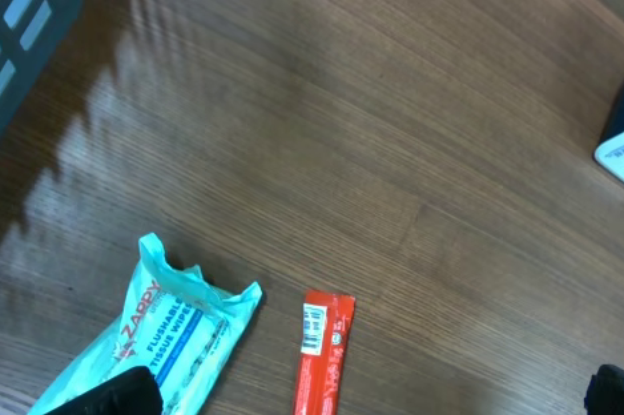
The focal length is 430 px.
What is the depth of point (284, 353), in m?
0.291
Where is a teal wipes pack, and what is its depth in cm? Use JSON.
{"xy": [176, 331], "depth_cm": 24.1}
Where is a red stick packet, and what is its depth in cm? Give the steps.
Location: (329, 309)
Edges: (297, 382), (338, 387)
Span in the image = sqrt((338 - 297)**2 + (387 - 382)**2) = 41 px
True span ~ 2.7 cm
Distance = focal length * true span / span in the image = 430 * 2.7 / 41 = 28.3 cm
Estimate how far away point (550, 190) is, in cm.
38.1
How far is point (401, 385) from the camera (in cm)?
31.7
